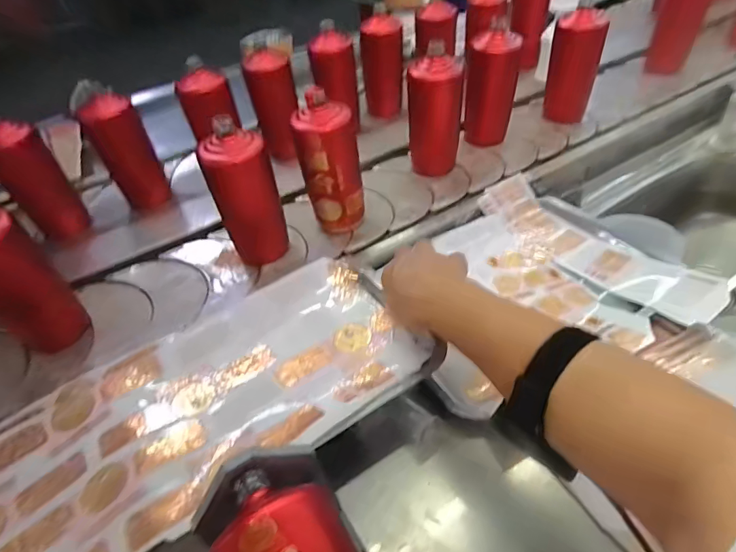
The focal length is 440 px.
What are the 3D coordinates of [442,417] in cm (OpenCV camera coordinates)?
(7.6, 14.6, 44.5)

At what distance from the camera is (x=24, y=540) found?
1.142 feet

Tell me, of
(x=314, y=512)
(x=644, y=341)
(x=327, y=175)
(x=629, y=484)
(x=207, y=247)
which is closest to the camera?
(x=629, y=484)

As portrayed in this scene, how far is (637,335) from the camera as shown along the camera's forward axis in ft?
1.497

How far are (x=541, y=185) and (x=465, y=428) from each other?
415 millimetres

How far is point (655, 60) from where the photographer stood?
0.919 meters

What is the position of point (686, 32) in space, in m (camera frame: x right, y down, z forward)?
(0.630, -0.482, 0.875)

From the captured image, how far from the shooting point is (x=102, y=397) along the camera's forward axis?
1.441 feet

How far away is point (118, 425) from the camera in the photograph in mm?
413

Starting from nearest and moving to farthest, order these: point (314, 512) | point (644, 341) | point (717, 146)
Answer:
point (314, 512)
point (644, 341)
point (717, 146)

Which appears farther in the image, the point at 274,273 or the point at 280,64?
the point at 280,64

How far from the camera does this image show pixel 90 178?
80.1cm

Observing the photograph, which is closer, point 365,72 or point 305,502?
point 305,502

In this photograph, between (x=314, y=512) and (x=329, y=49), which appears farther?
(x=329, y=49)

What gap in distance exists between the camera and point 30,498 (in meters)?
0.371

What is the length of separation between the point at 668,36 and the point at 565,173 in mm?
478

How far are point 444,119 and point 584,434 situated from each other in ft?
1.780

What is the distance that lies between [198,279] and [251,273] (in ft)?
0.236

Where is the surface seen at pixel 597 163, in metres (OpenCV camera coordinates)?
(0.395, -0.193, 0.757)

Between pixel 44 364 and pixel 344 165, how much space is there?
0.436 meters

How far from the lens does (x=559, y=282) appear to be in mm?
560

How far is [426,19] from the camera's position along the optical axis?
0.899 metres

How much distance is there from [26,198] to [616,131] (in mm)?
960
